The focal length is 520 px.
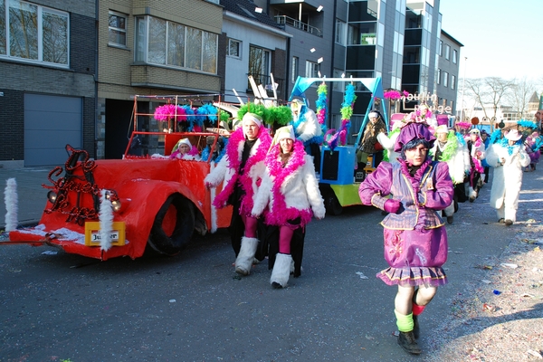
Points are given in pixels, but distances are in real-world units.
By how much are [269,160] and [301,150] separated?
0.37m

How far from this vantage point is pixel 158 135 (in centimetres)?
842

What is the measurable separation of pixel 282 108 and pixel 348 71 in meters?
27.0

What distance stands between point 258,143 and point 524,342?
3277 mm

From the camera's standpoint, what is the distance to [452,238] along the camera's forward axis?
8422 millimetres

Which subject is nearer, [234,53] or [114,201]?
[114,201]

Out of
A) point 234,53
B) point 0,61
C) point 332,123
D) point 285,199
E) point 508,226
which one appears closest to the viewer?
point 285,199

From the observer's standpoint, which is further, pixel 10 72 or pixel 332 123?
pixel 332 123

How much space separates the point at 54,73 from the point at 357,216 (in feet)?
35.4

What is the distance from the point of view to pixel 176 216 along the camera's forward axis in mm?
6418

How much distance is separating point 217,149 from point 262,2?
23432 mm

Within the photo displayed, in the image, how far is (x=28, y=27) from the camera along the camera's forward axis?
599 inches

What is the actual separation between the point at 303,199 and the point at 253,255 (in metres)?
0.89

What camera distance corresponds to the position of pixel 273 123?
8102mm

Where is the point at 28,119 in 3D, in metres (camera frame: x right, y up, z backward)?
(-7.27, 1.85, -15.42)

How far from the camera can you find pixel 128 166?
20.4ft

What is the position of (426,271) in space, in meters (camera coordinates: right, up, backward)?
(1.15, -0.66, -3.80)

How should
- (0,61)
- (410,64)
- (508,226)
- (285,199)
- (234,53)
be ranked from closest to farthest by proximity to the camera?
(285,199) < (508,226) < (0,61) < (234,53) < (410,64)

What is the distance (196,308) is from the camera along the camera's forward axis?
15.6 feet

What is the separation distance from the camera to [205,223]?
6797 millimetres

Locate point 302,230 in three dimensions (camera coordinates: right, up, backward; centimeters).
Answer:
(34, -54, -560)

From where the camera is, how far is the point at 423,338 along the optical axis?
4281mm

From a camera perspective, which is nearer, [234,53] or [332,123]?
[234,53]
